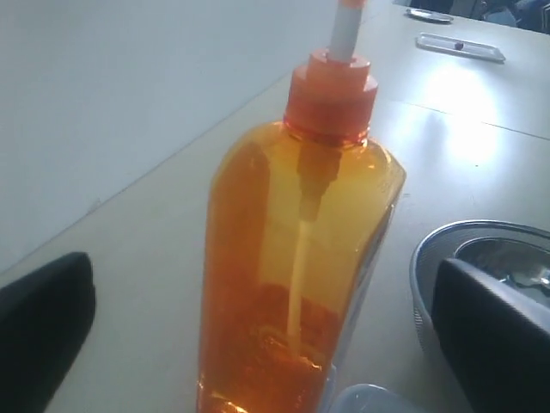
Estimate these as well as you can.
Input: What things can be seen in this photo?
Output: There is an orange pump bottle, a round metal bowl, part of a clear plastic object, some flat silvery items at the back and two dark gripper fingers.
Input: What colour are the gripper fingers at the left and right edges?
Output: Black
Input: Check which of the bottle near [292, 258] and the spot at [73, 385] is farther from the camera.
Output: The spot at [73, 385].
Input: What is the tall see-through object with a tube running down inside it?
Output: It is a pump bottle with some liquid in it.
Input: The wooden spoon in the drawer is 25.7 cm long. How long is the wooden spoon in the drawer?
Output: 25.7 cm
